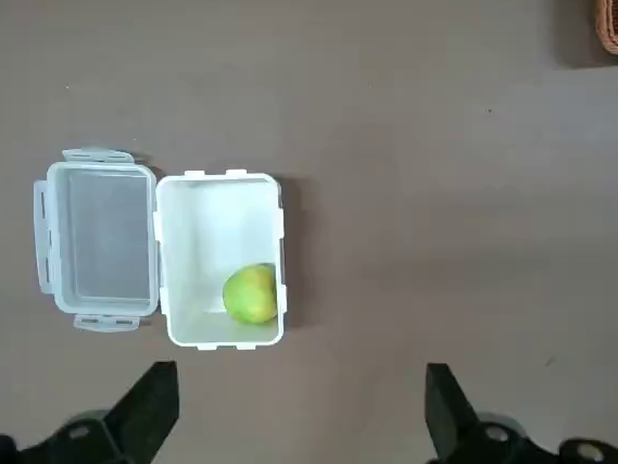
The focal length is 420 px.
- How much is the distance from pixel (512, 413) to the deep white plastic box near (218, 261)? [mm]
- I get 517 millimeters.
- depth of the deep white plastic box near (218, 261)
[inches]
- 25.0 inches from the camera.
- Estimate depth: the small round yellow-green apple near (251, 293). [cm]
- Close to 57.0 centimeters.
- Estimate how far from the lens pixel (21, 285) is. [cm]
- I'd say 65.2 centimeters.
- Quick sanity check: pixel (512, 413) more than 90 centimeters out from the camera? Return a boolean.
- False
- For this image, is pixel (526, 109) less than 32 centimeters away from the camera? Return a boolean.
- False
